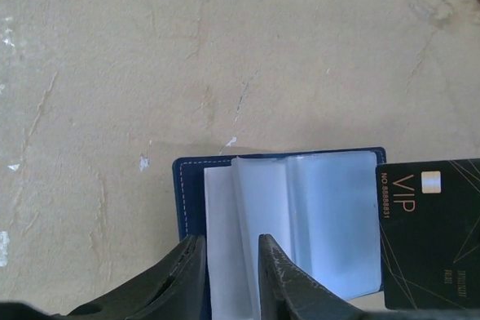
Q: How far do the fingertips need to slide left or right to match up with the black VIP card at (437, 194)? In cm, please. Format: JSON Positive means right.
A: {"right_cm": 10.2}
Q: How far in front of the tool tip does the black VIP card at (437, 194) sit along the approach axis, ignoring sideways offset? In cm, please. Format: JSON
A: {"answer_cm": 3.2}
